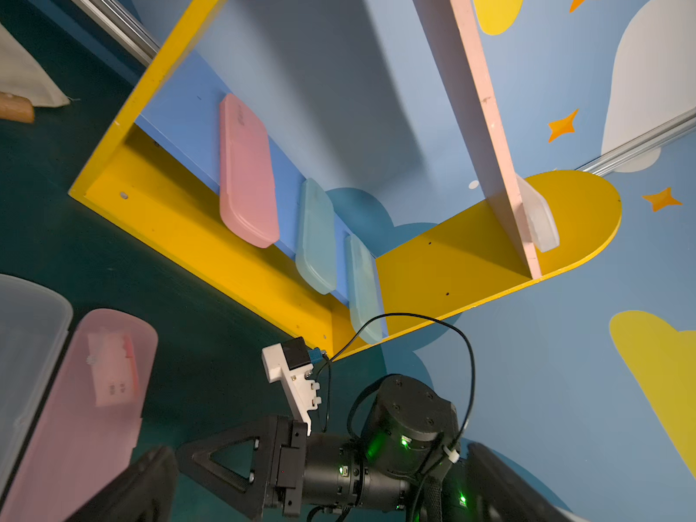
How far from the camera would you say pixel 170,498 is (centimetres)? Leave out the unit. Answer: 8.4
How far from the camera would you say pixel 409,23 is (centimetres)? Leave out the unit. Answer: 50.4
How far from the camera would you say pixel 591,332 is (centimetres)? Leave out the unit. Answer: 70.8
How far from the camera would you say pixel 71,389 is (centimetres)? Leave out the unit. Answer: 22.8
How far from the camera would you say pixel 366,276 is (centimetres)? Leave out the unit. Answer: 54.0
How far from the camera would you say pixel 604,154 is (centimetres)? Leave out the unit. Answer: 81.0
